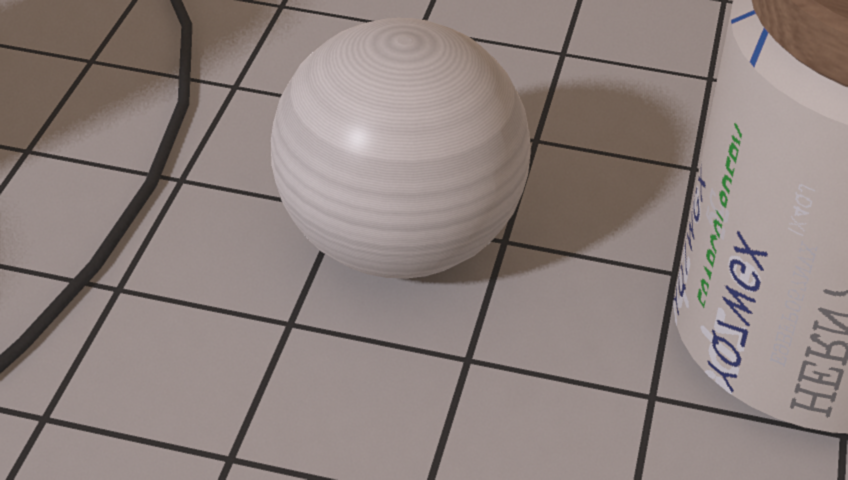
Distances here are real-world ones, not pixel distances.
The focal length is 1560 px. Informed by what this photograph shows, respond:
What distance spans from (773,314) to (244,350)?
0.428 ft

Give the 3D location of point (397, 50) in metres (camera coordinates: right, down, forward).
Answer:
(-0.006, -0.046, 0.377)

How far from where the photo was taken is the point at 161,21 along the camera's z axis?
50.0 centimetres

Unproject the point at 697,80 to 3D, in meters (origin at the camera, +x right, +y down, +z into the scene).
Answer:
(0.086, -0.050, 0.487)

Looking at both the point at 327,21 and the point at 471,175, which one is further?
the point at 327,21

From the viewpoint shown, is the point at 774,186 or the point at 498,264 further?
the point at 498,264

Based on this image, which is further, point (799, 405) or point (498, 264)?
point (498, 264)

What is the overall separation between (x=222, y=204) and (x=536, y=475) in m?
0.125

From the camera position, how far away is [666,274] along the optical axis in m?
0.419

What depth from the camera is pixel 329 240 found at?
0.386m

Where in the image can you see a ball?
(400,148)

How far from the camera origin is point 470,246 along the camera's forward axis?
1.276 ft

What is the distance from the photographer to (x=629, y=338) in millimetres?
400

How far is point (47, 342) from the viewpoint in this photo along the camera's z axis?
1.284 feet

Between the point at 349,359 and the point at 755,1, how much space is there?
0.439ft

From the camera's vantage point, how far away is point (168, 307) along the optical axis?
1.320 ft

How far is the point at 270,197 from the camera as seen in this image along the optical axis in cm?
43.7
